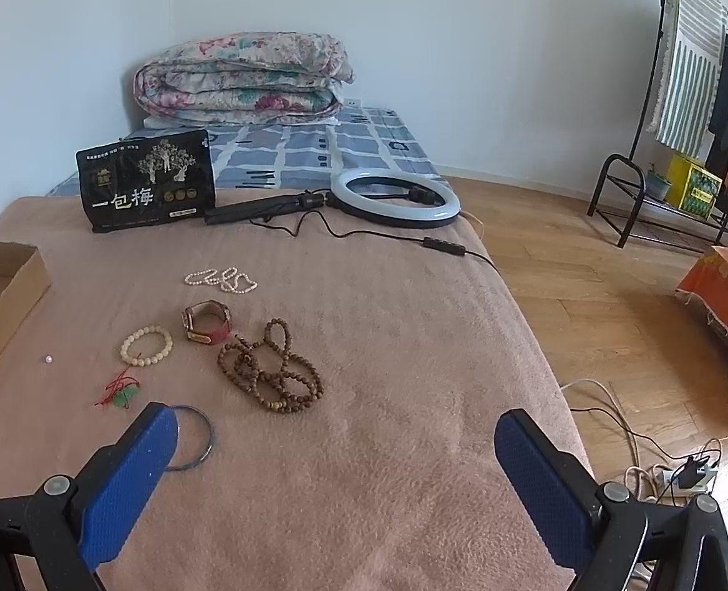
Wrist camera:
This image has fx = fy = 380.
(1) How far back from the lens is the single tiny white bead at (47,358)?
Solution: I'd say 32.5 centimetres.
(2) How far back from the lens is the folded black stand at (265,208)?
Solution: I'd say 61.5 centimetres.
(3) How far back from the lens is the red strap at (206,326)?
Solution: I'd say 41.3 centimetres.
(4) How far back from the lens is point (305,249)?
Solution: I'd say 56.2 centimetres.
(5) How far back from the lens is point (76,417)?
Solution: I'd say 28.6 centimetres.
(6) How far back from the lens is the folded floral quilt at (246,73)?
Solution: I'd say 106.2 centimetres.
